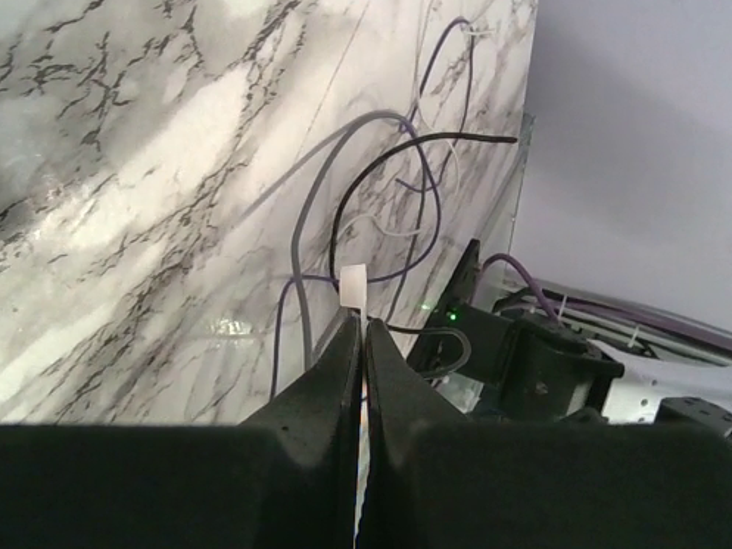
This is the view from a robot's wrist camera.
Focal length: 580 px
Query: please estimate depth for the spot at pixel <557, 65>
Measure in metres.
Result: 0.626 m
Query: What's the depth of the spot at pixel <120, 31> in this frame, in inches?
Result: 5.2 in
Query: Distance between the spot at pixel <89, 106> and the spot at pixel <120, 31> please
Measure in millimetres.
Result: 19 mm
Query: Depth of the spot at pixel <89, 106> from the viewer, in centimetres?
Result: 13.2 cm
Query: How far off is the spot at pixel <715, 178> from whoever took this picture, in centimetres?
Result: 63.7 cm
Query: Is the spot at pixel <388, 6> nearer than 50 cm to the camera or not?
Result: Yes
